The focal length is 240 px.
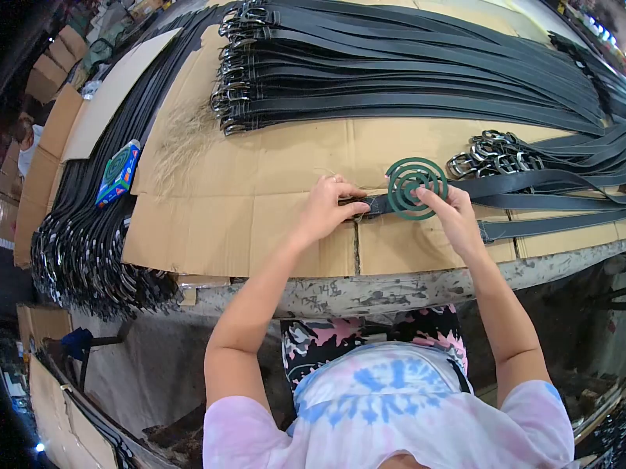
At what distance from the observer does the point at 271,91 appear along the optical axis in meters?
0.419

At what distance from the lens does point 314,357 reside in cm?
42.5

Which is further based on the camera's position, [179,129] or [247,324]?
[179,129]

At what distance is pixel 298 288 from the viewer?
0.386m

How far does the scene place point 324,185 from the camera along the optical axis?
0.337m

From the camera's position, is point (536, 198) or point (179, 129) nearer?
point (536, 198)

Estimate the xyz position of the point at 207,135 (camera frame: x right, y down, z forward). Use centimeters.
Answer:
(-23.7, -21.6, 46.3)

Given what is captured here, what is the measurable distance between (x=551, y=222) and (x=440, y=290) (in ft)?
1.059

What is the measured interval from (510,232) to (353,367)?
363mm

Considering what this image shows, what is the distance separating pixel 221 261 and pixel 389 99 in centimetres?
44.4

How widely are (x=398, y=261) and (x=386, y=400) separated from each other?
0.213 m

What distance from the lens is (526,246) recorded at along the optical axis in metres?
0.310

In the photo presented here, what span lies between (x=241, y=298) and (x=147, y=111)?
0.626m

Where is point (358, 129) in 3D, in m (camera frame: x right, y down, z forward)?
(0.086, -0.209, 0.440)

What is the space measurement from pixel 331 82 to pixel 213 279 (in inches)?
17.37

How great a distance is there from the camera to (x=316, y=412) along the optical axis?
9.37 inches

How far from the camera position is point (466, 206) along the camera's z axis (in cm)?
27.0

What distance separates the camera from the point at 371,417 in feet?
0.704

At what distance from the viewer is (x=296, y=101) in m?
0.424

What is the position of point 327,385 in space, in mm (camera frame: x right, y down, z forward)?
(17, 240, 326)
